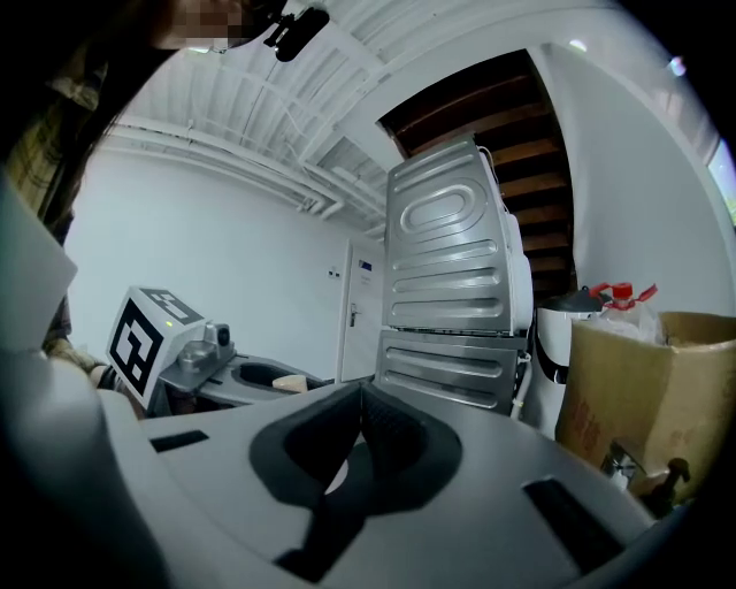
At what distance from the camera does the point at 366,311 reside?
254.6 cm

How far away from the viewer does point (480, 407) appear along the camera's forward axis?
1.333 feet

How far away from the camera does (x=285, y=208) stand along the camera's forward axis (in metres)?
1.840

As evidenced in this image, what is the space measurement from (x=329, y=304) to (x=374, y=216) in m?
1.433

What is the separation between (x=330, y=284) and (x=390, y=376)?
5.622 ft

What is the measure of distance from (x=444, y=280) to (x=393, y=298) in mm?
212

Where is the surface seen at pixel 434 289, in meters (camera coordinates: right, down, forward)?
(0.231, -0.028, 0.573)

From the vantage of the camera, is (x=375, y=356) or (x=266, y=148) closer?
(x=266, y=148)

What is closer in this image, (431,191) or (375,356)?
(431,191)

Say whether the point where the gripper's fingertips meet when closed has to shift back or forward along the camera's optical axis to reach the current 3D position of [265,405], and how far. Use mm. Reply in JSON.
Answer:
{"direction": "back", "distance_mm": 37}

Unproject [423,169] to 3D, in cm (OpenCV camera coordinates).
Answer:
(25.5, -57.2, 65.7)

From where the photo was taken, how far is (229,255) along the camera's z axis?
1.431m

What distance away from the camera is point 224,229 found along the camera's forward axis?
54.93 inches

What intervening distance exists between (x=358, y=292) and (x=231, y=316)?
1593 millimetres

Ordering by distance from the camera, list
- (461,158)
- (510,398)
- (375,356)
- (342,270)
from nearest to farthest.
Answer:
(510,398) < (461,158) < (342,270) < (375,356)

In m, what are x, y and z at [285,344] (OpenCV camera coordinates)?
(-0.876, 0.510, 1.758)

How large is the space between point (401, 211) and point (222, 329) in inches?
30.25

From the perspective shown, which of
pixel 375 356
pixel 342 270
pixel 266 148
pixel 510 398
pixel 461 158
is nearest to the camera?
pixel 510 398

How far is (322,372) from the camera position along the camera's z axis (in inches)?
79.16

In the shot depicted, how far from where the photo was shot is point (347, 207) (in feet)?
7.443

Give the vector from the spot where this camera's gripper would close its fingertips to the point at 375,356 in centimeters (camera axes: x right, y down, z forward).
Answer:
(14.2, 85.0, 249.7)

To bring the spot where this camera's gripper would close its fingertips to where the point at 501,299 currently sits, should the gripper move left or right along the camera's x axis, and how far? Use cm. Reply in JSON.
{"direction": "right", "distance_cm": 38.8}

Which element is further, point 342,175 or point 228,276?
point 342,175

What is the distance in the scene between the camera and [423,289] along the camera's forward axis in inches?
23.62

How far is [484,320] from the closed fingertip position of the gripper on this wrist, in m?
0.487

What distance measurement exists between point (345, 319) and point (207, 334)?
7.212ft

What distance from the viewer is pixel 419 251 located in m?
0.633
